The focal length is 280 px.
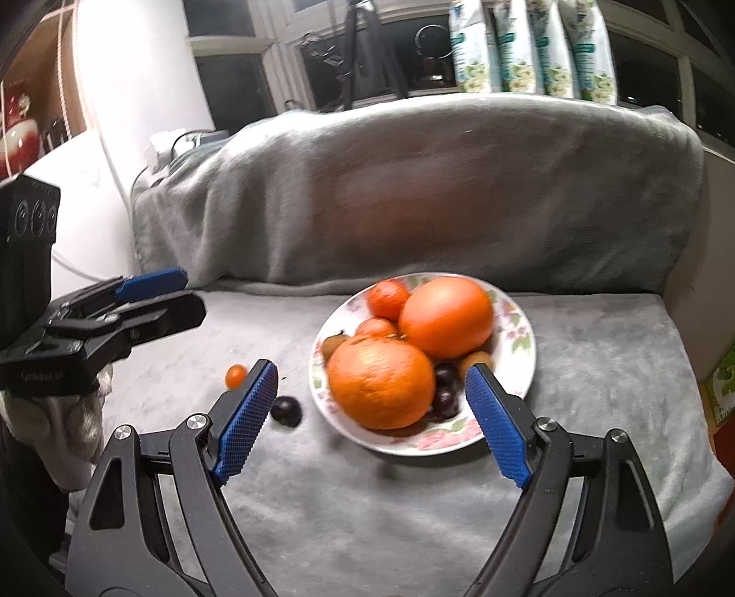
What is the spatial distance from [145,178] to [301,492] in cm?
60.8

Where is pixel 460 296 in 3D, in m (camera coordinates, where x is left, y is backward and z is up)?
(-0.065, -0.194, -0.005)

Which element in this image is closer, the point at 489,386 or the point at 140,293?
the point at 489,386

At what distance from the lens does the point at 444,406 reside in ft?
0.571

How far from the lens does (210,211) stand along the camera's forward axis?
303 millimetres

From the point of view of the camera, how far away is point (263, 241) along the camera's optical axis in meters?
0.338

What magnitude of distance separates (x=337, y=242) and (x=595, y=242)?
10.36 inches

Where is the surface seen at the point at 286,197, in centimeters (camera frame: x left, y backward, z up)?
(8.6, -27.3, 9.6)

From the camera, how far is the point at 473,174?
0.211 meters

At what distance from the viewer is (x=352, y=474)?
166 millimetres

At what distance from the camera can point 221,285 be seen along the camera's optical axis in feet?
1.323

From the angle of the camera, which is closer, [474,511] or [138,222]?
[474,511]

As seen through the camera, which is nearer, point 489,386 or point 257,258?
point 489,386

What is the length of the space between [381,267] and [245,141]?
0.214 m

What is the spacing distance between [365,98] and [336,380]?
1.023m

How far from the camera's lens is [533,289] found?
0.852 ft

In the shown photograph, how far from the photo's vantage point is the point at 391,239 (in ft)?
0.913
